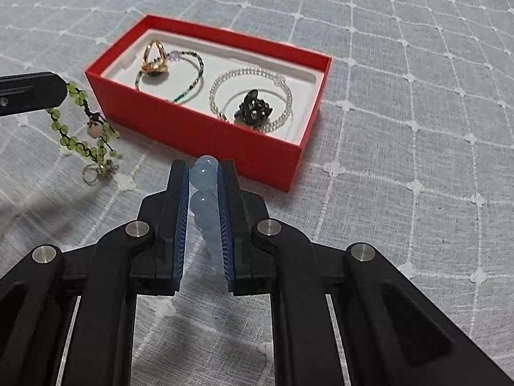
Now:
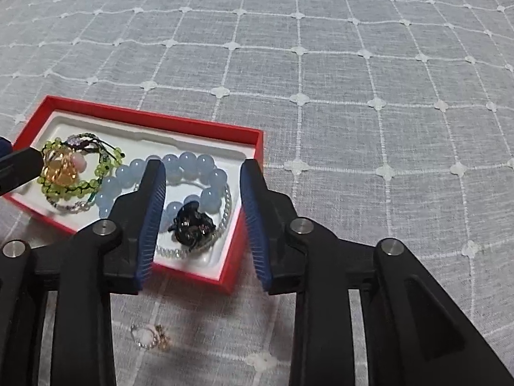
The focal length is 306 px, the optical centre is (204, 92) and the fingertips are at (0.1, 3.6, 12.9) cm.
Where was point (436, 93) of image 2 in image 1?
[457, 82]
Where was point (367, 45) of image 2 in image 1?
[406, 37]
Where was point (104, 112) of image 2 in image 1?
[201, 32]
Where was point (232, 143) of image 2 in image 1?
[306, 67]
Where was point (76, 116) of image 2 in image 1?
[171, 34]
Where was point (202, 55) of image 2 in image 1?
[272, 18]
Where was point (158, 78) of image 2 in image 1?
[235, 27]
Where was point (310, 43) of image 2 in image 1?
[360, 26]
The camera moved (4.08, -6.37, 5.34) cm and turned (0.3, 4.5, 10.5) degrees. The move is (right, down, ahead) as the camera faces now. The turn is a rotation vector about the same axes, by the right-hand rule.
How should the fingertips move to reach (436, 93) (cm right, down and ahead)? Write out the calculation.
Match in image 1: (457, 82)
Lens distortion: too large to triangulate
Estimated depth ≈ 23.9 cm
Right of the camera ≈ 23.0 cm
Down from the camera ≈ 0.1 cm
From the fingertips = (right, down, depth) - fingertips = (23.0, 0.1, 23.9) - (0.1, 3.6, 12.9) = (22.9, -3.5, 11.0) cm
Would closing now pinch that exact spot? no
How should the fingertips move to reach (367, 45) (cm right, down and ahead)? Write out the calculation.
Match in image 1: (406, 37)
Lens distortion: too large to triangulate
Estimated depth ≈ 30.4 cm
Right of the camera ≈ 18.2 cm
Down from the camera ≈ -5.2 cm
From the fingertips = (right, down, depth) - fingertips = (18.2, -5.2, 30.4) - (0.1, 3.6, 12.9) = (18.1, -8.8, 17.5) cm
Would closing now pinch that exact spot? no
